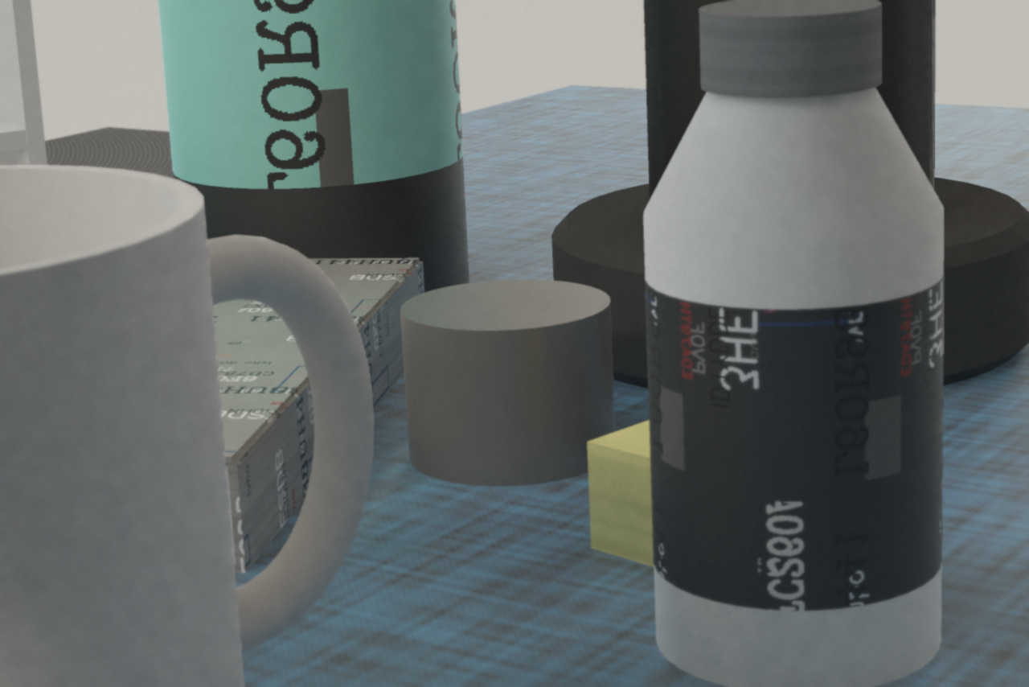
the bottle at pixel (795, 363) depth from viewpoint ... 34.5 centimetres.
the point at (858, 104) depth estimate ... 34.8 centimetres.
farther of the mug at pixel (150, 434) and the cylinder at pixel (506, 380) ... The cylinder.
camera depth of the point at (600, 522) ... 42.8 centimetres.
the point at (113, 360) range from camera ... 26.9 centimetres.
the point at (741, 26) distance from lens ... 34.4 centimetres.
